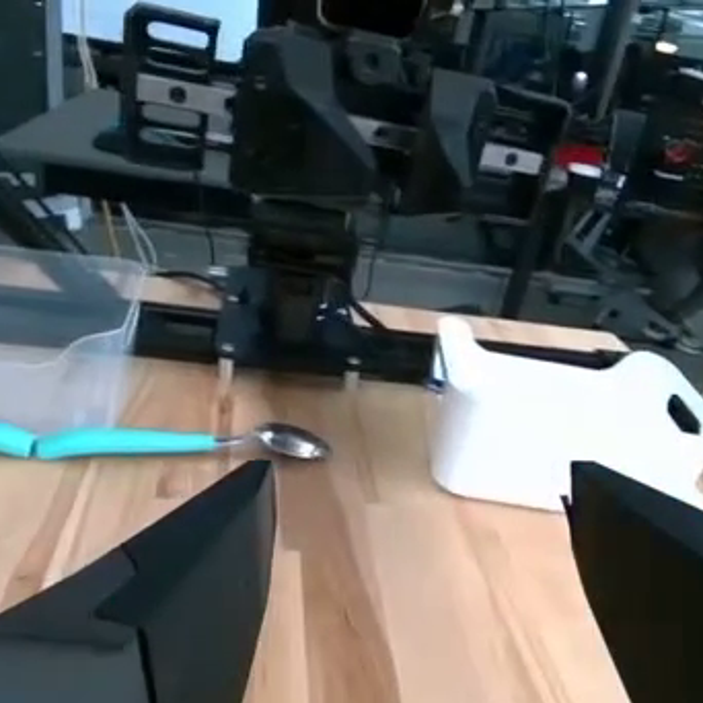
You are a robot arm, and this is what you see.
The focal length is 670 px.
The left-right offset of the teal-handled spoon located at (7, 436) with respect to the end effector is 0.234 m to the left.
Looking down the gripper's axis, the fingertips are behind the teal-handled spoon located at (7, 436) by 0.273 m.
